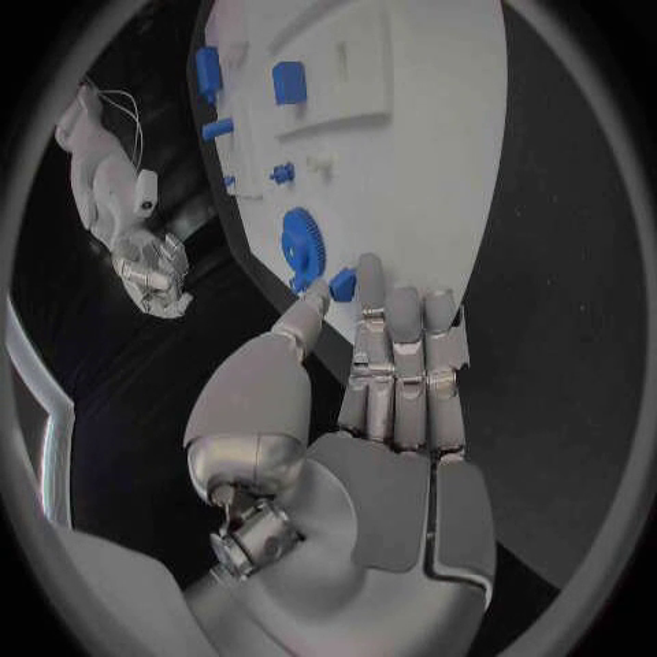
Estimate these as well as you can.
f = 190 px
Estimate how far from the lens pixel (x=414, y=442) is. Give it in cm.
8.0 cm
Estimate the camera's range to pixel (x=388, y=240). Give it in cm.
11.4 cm
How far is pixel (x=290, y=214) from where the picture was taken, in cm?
16.3 cm
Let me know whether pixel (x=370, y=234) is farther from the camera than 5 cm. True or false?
true
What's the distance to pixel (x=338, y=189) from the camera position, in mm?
121 mm
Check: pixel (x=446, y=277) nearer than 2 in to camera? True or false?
false
